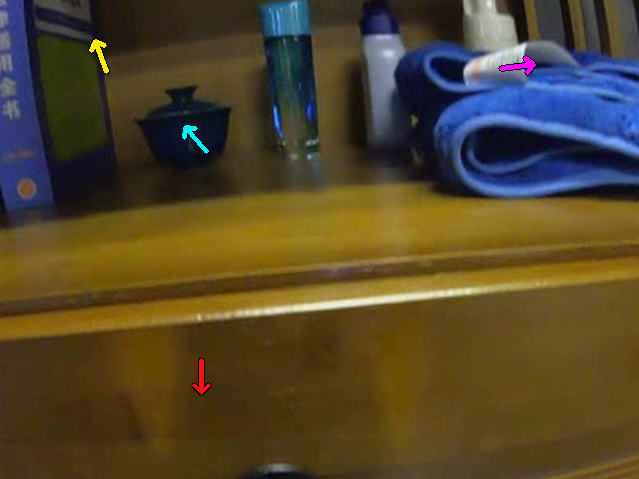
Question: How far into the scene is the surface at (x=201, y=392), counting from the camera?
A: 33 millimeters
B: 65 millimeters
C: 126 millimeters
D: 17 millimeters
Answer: C: 126 millimeters

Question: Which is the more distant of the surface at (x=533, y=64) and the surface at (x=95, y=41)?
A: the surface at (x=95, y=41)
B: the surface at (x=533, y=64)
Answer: A: the surface at (x=95, y=41)

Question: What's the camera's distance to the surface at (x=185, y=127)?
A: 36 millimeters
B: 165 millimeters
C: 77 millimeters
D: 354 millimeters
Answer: D: 354 millimeters

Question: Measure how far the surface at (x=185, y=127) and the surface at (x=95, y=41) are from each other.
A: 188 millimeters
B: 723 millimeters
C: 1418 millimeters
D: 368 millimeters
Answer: A: 188 millimeters

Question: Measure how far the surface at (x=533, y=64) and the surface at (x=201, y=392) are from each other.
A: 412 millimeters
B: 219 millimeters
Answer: B: 219 millimeters

